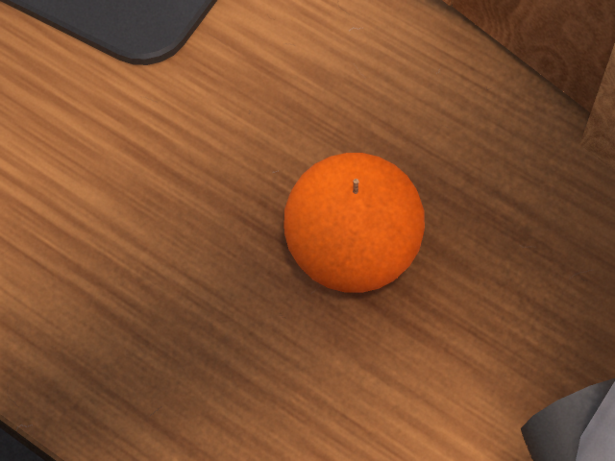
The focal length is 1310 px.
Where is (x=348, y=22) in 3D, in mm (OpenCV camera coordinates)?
(23, -116, 730)

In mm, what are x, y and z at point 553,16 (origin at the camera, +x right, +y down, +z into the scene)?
(123, -107, 658)

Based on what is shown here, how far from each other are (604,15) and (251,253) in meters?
0.21

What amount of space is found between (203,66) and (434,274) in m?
0.17

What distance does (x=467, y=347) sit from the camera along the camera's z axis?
64.2 cm

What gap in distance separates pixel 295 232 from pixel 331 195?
26mm

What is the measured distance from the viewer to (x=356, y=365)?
63.8 cm

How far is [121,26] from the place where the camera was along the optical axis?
0.72 metres

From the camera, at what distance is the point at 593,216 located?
0.67 m

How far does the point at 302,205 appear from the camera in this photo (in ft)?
2.02

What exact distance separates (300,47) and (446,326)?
181mm

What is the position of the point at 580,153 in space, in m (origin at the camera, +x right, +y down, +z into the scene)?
(0.144, -0.041, 0.690)

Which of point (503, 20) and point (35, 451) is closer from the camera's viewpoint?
point (35, 451)

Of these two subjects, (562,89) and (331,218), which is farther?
(562,89)

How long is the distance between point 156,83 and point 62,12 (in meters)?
0.07

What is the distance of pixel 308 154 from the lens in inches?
27.24

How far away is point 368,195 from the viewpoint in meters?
0.61

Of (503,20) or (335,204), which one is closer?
(335,204)

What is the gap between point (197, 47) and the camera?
28.47 inches

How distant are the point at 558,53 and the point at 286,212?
0.555 feet

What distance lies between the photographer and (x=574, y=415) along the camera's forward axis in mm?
438
